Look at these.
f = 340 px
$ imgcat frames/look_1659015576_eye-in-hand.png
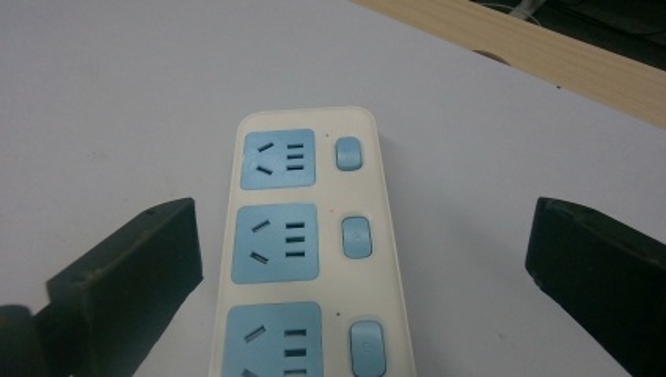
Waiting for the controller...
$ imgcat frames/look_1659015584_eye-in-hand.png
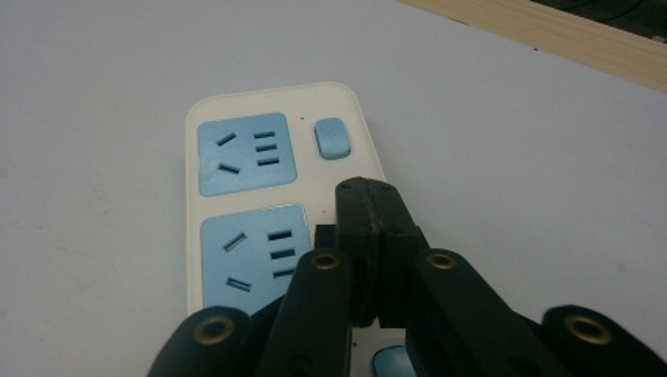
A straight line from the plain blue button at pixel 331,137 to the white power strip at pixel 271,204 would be 35 mm long.
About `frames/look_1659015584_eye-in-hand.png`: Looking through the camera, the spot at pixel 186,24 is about 213 mm away.
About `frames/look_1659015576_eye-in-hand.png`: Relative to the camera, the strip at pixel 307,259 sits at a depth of 135 mm.
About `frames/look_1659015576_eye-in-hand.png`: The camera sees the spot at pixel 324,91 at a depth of 228 mm.
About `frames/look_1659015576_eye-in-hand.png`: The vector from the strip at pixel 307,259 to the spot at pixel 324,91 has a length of 132 mm.
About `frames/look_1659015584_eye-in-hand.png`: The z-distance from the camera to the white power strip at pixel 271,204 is 117 mm.
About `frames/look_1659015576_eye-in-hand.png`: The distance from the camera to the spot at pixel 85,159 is 202 mm.
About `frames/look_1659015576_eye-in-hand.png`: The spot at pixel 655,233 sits 168 mm from the camera.
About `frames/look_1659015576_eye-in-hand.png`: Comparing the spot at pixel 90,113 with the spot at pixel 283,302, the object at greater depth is the spot at pixel 90,113.
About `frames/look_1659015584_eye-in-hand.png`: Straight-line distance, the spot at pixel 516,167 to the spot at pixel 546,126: 36 mm.
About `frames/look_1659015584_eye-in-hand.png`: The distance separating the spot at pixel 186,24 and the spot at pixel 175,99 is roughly 66 mm.
